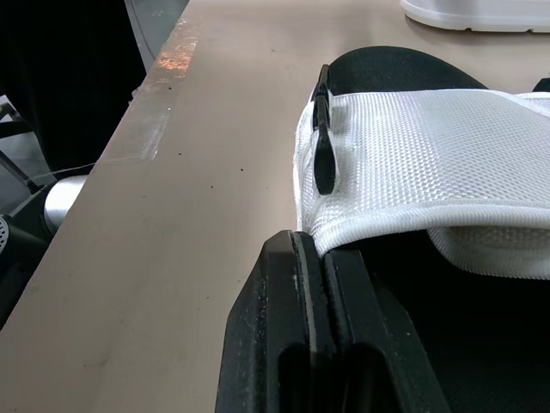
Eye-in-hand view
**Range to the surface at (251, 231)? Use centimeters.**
Close to 13.3 centimeters.

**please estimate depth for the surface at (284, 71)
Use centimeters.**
21.6 centimeters or so.

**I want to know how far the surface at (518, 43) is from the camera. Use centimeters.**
Close to 23.6 centimeters.

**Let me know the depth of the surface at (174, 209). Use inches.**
Looks like 5.6 inches.

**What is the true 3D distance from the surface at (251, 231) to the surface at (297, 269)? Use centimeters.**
Estimated: 6.7 centimeters.

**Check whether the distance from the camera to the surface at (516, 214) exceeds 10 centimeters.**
No.

